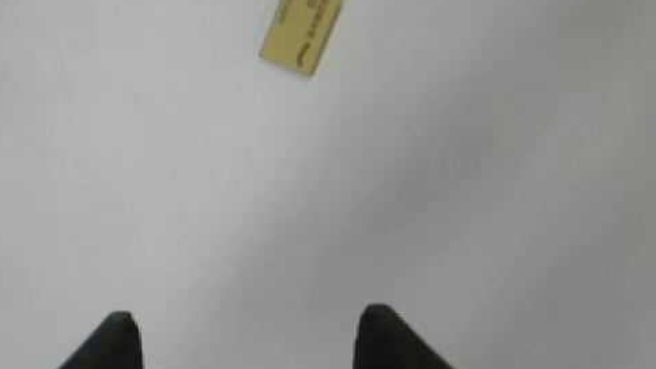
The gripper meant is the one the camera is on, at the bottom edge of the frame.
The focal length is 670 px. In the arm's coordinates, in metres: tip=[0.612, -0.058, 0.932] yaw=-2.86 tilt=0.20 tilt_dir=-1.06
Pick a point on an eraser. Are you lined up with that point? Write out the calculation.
Eraser: pixel (302, 23)
Going straight down, the gripper lands at: (259, 194)
Offset right in the picture ≈ 0.016 m
Offset up in the picture ≈ 0.066 m
Picture right, in the arm's axes = (cos(yaw), sin(yaw)) = (cos(-2.86), sin(-2.86)) = (-0.961, -0.278)
Picture up, in the arm's axes = (-sin(yaw), cos(yaw)) = (0.278, -0.961)
Move = offset right · picture right + offset up · picture up = 0.016 · (-0.961, -0.278) + 0.066 · (0.278, -0.961) = (0.003, -0.068) m
Target = tip + move = (0.612, -0.058) + (0.003, -0.068) = (0.615, -0.126) m
Length of the move = √(0.003² + (-0.068)²) = 0.068 m
Lined up (within 0.02 m)? 0.068 ≥ 0.02, so no
